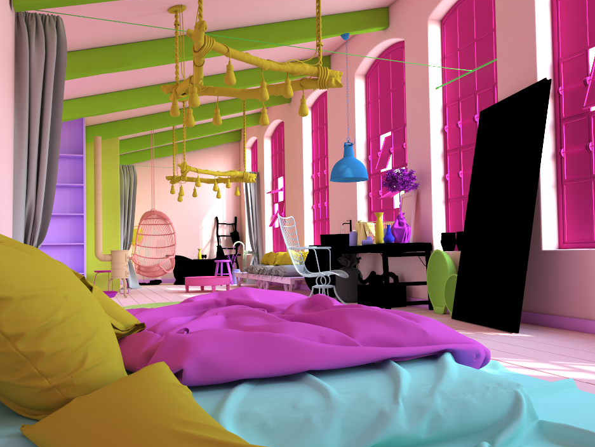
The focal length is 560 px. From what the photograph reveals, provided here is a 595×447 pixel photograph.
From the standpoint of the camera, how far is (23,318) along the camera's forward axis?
166cm

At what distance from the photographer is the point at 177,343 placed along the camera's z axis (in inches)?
79.9

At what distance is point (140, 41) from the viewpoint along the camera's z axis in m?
6.71

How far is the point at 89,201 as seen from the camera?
36.5 feet

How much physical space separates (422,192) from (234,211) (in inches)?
356

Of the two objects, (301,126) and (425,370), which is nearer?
(425,370)

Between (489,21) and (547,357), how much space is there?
13.4 ft

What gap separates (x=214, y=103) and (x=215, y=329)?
371 inches

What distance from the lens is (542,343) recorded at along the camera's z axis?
13.9ft

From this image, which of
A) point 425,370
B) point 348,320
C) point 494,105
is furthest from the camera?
point 494,105

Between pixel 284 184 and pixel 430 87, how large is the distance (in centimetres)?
616

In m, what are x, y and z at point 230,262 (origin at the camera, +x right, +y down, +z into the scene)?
(-1.67, 0.99, 14.09)

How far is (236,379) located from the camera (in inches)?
80.3

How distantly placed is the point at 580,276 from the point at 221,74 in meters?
6.33

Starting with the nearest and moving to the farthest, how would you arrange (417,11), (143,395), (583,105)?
(143,395), (583,105), (417,11)

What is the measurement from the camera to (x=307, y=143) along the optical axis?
11099mm

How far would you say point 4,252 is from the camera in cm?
176

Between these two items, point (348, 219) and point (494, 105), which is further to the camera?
point (348, 219)

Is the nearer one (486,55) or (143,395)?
(143,395)

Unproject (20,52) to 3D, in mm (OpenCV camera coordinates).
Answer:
(-2290, -1409, 4713)

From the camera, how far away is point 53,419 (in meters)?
1.55

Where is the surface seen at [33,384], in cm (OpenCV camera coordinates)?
(-78, 48, 167)

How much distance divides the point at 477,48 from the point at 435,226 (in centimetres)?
210
